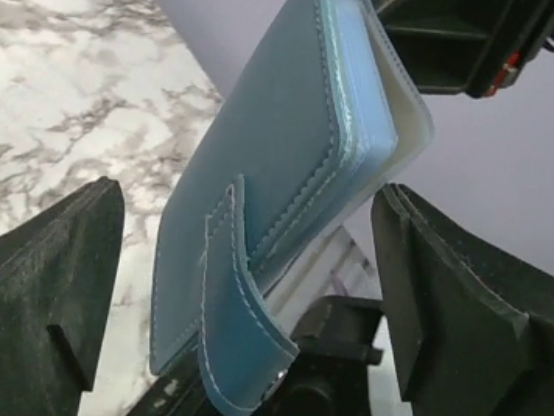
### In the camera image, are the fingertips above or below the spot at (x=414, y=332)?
The fingertips appear above the spot at (x=414, y=332) in the camera image.

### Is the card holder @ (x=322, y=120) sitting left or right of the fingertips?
Hmm, right.

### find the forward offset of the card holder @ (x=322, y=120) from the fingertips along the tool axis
Approximately 0.6 centimetres.

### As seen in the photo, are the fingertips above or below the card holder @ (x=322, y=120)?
In the photo, the fingertips are below the card holder @ (x=322, y=120).

